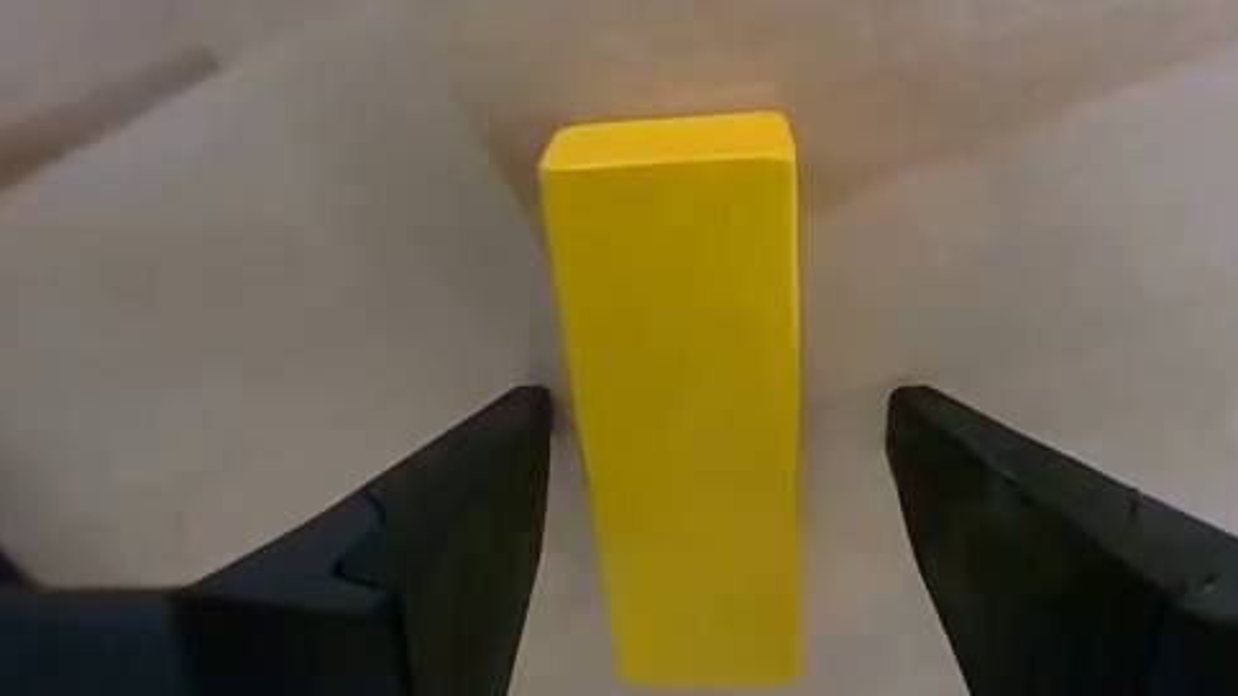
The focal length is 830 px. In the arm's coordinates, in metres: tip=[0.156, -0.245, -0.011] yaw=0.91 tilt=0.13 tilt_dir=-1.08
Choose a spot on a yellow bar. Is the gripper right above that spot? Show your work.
Yellow bar: pixel (673, 392)
Where the gripper would land: (734, 428)
Offset right in the picture ≈ -0.007 m
Offset up in the picture ≈ 0.014 m
Picture right, in the arm's axes = (cos(yaw), sin(yaw)) = (cos(0.91), sin(0.91)) = (0.614, 0.790)
Picture up, in the arm's axes = (-sin(yaw), cos(yaw)) = (-0.790, 0.614)
Move = offset right * picture right + offset up * picture up = -0.007 * (0.614, 0.790) + 0.014 * (-0.790, 0.614) = (-0.015, 0.003) m
Goal = tip + move = (0.156, -0.245) + (-0.015, 0.003) = (0.141, -0.242) m
Length of the move = sqrt((-0.015)^2 + 0.003^2) = 0.015 m
Lined up (within 0.02 m)? 0.015 < 0.02, so yes
